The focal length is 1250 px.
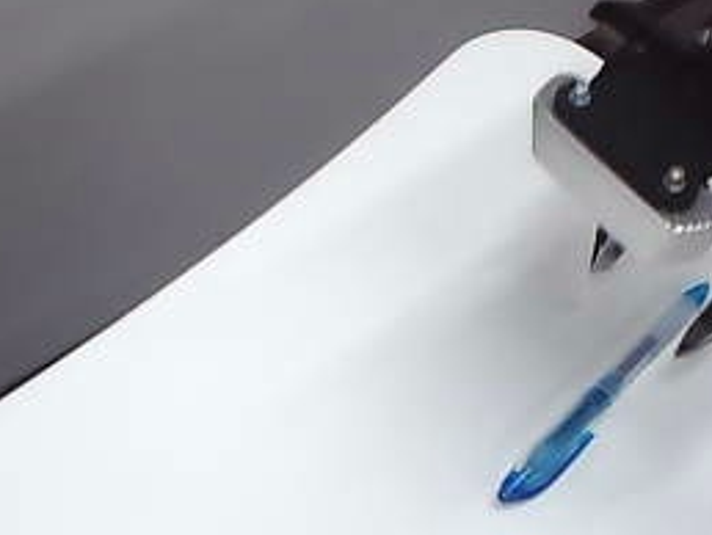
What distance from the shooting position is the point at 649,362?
0.530 metres

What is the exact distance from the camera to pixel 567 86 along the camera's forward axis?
432 mm

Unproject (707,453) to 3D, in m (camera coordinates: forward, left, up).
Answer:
(0.507, -0.141, -0.075)

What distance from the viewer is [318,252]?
54.0 centimetres

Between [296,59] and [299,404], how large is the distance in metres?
0.676

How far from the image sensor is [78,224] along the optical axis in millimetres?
1050

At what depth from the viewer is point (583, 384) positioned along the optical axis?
0.519 meters

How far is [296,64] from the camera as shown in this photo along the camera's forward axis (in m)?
1.132

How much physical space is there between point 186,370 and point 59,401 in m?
0.050

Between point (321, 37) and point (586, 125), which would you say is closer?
point (586, 125)

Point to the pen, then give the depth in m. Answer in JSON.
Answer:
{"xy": [597, 412], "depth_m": 0.508}

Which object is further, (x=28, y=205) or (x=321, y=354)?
(x=28, y=205)

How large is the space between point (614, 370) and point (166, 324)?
18.6 cm

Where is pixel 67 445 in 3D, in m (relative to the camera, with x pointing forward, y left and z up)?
(0.468, 0.109, -0.067)

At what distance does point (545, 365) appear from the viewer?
0.522 m

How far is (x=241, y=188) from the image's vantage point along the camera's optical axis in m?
1.201

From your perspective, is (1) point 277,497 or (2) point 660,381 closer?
(1) point 277,497

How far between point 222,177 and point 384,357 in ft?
2.224
